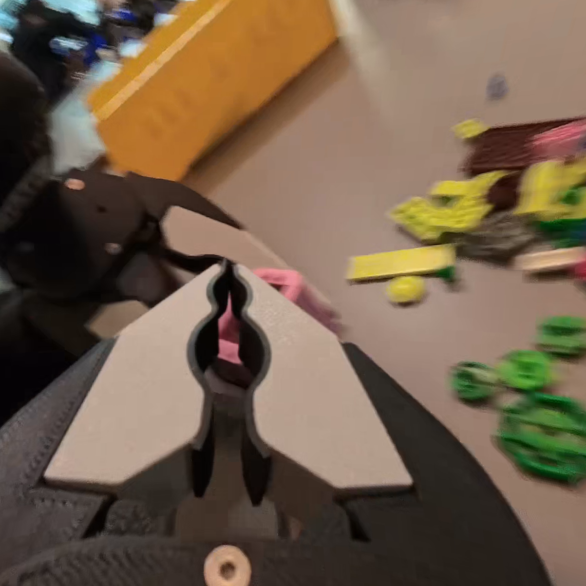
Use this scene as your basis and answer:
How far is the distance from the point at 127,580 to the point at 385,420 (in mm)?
51

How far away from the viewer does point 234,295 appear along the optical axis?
12.4 cm

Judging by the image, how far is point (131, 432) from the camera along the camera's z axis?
0.068 metres

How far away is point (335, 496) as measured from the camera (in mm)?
64

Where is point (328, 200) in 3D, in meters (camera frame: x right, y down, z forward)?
(0.020, -0.063, 0.278)

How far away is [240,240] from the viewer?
0.201 metres

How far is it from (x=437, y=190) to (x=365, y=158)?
79 millimetres

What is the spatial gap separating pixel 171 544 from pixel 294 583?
1.7cm

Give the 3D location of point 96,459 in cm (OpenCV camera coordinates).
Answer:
(-3.4, 2.9, 6.2)

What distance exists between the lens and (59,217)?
17.8cm

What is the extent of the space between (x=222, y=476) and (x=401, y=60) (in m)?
0.344

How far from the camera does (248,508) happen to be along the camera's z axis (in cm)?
17.0

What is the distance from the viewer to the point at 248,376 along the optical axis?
165 millimetres

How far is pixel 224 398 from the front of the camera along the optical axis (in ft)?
0.585

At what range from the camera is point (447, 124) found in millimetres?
268

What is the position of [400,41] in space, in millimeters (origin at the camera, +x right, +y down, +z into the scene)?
(88, -220, 369)
